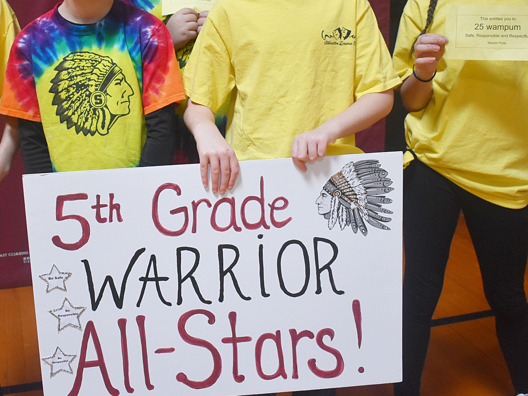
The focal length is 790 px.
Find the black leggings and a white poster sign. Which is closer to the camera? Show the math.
Black leggings: at (491, 257), depth ≈ 181.6 cm
White poster sign: at (217, 280), depth ≈ 157.7 cm
Depths: 157.7 < 181.6
Closer: white poster sign
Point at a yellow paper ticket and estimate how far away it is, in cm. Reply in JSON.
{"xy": [499, 33], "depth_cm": 165.8}
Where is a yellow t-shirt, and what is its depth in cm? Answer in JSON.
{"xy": [481, 96], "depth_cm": 174.4}
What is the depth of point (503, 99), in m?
1.74
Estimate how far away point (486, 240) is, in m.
1.81
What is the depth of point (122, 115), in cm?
166.0
